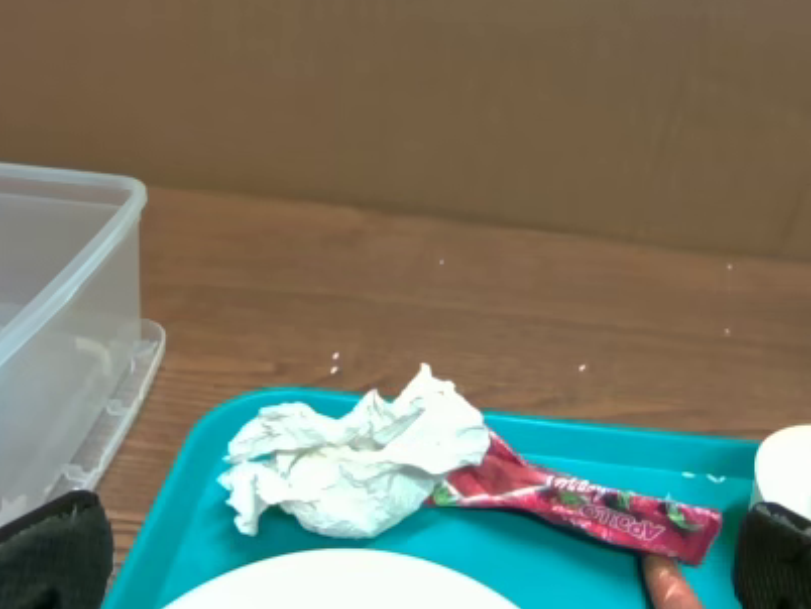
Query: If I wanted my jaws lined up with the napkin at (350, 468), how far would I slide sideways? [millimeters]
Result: 32mm left
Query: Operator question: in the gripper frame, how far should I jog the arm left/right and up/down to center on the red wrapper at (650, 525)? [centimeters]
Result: 9.8cm right, 14.2cm down
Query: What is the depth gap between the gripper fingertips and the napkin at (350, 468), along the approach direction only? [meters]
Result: 0.144m
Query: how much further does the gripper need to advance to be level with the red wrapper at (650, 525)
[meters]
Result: 0.141m
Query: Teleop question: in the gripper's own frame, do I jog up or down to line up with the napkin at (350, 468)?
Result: down
